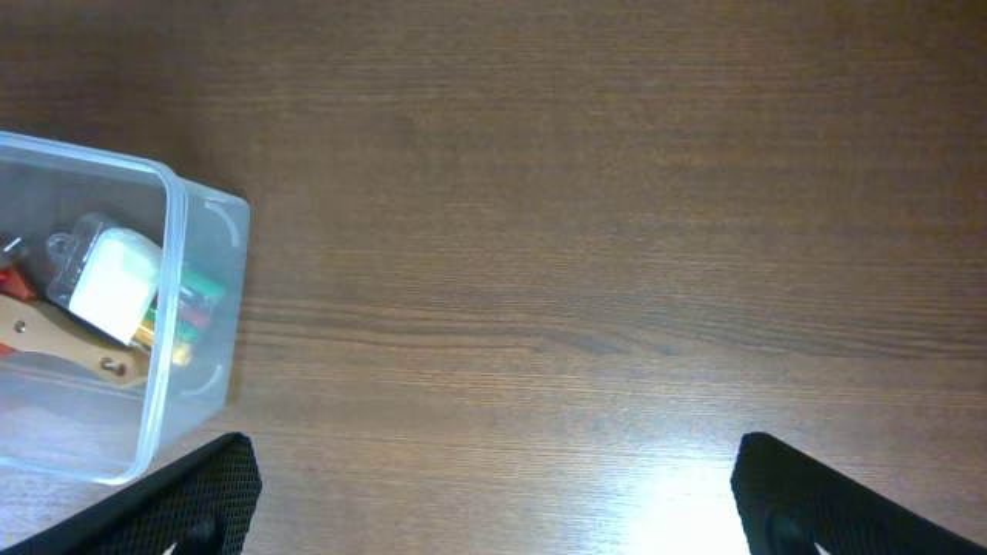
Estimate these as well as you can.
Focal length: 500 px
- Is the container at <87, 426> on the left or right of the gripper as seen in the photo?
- left
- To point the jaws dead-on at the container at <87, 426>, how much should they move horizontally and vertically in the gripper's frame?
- left by 0.315 m, down by 0.196 m
